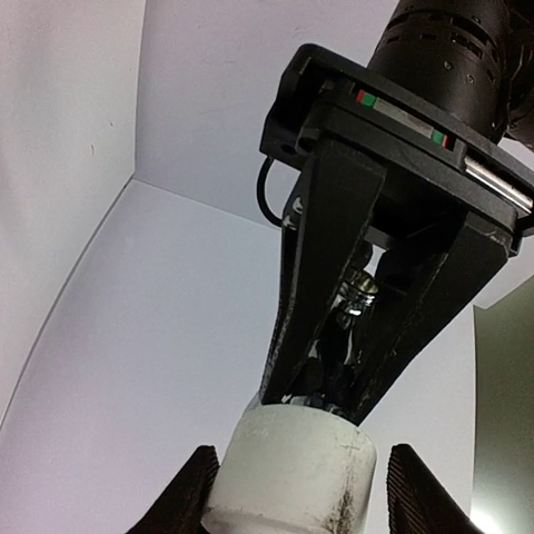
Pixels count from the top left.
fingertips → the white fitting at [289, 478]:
2.5 cm.
